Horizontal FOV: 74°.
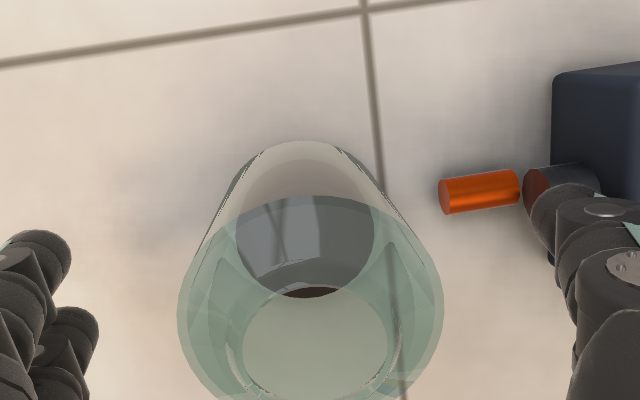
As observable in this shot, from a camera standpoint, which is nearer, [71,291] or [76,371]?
[76,371]

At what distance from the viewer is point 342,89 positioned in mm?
178

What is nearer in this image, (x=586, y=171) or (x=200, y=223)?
(x=586, y=171)

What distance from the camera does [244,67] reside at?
0.173 m

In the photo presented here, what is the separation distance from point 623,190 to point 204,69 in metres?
0.161

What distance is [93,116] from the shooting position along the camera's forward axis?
6.89 inches

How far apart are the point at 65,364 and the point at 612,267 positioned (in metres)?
0.144

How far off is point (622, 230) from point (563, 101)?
0.276ft

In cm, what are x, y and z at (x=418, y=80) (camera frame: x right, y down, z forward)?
(4.1, -5.0, 17.9)

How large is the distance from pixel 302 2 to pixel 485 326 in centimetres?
17.6

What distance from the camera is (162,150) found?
0.594 feet

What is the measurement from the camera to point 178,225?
0.192 meters

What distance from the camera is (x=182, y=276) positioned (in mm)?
199

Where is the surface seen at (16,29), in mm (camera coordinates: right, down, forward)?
(-116, -65, 164)

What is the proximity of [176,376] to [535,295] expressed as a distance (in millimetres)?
185

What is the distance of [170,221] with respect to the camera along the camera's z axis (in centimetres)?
19.1

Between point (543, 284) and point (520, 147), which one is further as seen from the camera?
point (543, 284)

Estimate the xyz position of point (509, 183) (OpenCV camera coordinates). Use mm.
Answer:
(80, -7, 180)

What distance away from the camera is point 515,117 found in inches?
7.34

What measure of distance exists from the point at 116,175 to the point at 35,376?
9.0 cm

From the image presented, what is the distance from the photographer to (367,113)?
182mm

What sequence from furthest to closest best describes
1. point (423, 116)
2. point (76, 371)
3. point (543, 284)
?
1. point (543, 284)
2. point (423, 116)
3. point (76, 371)

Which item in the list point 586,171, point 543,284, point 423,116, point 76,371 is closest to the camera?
point 76,371
